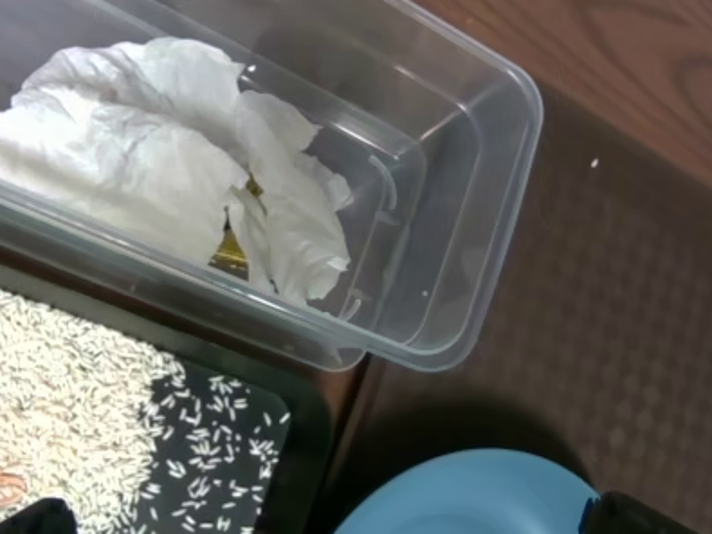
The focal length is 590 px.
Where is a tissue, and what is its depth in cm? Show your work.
Location: (132, 136)
Endpoints: (29, 77), (336, 216)
Span in the image = √((336 − 29)² + (216 − 77)²) = 337 px
Real span ≈ 13.6 cm
Distance = focal length × real span ÷ span in the image = 590 × 13.6 ÷ 337 = 23.8 cm
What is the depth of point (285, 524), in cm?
29.4
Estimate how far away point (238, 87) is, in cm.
29.0
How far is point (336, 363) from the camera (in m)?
0.31
